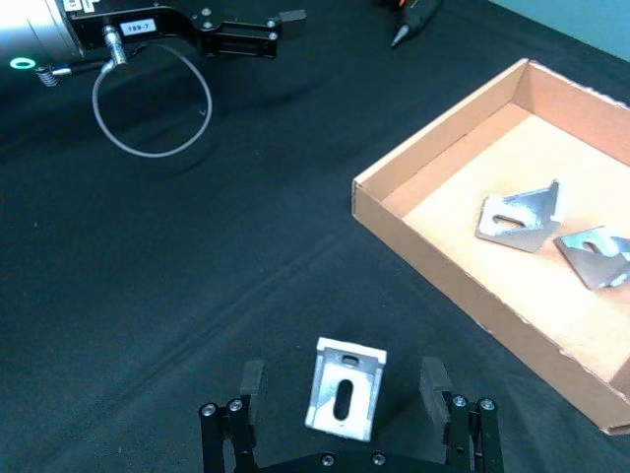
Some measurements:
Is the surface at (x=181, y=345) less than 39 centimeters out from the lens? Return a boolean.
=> True
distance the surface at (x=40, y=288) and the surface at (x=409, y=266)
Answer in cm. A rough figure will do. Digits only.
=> 25
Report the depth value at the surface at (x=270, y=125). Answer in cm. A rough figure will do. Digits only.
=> 35
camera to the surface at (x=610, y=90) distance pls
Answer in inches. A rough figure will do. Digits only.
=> 14
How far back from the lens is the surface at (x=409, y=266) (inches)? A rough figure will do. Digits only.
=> 10
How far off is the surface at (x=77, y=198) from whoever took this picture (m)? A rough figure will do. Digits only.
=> 0.31
